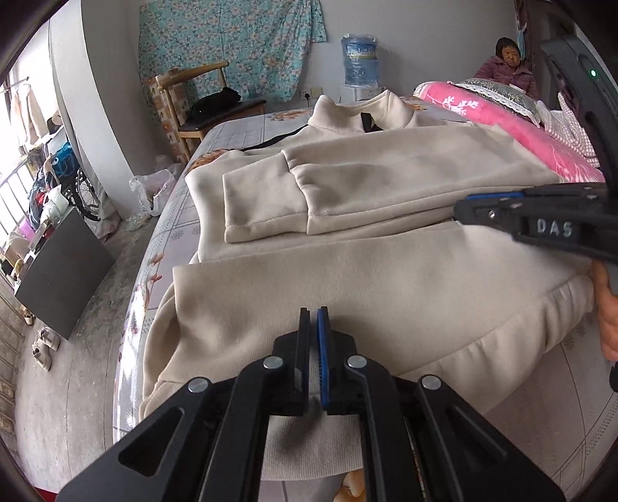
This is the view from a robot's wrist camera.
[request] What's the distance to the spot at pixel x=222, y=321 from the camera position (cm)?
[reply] It's about 12.1cm away.
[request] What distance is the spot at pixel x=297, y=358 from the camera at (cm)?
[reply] The camera is 8.3cm from the spot at pixel x=297, y=358.
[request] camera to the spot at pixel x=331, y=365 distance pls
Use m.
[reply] Depth: 0.078m.
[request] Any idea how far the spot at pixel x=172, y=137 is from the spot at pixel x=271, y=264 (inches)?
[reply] About 64.4in, straight-line.
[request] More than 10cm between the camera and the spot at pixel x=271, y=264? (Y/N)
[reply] Y
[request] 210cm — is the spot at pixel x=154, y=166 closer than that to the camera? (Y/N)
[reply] Y
